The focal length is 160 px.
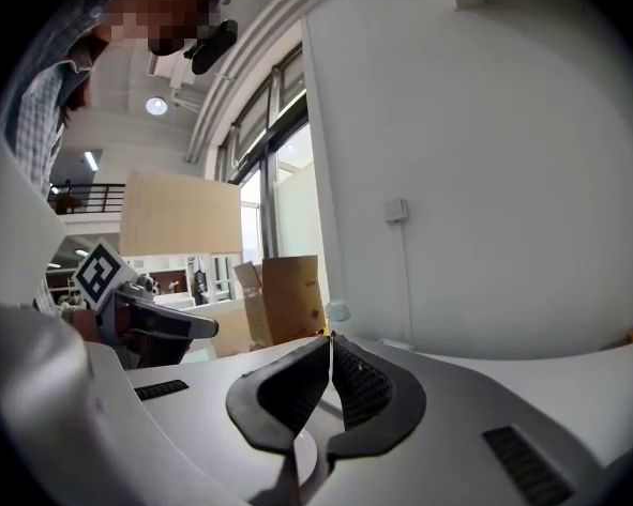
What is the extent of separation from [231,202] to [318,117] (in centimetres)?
107.8

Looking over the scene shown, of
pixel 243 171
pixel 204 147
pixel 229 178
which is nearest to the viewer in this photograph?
pixel 243 171

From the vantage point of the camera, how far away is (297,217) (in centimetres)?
149.4

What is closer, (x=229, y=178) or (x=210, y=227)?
(x=210, y=227)

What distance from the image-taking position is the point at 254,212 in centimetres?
294.3

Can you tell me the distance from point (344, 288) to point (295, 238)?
906 millimetres

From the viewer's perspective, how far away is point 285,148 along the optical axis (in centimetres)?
172.4

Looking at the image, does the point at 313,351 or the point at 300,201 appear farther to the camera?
the point at 300,201

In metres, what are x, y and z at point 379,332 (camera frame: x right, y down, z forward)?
(0.265, 0.338, 0.614)

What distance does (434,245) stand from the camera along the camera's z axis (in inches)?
18.66

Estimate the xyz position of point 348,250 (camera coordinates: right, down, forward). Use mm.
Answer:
(145, -10, 720)

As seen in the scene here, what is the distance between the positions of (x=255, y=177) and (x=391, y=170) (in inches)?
90.30

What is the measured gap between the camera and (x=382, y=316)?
0.606 meters

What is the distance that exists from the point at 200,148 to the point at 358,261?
4.950 m

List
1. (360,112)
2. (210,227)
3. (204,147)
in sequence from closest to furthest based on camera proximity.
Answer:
(360,112) → (210,227) → (204,147)

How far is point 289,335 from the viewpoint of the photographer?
2.336ft

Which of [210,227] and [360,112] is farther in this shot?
[210,227]

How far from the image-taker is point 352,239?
70.2 cm

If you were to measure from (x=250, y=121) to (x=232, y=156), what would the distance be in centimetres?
77.8

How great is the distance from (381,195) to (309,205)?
2.786ft

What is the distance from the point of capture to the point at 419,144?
47.9 cm

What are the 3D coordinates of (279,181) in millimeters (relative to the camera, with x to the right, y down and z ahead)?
(-436, -821, 1773)

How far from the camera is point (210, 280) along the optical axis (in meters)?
1.326
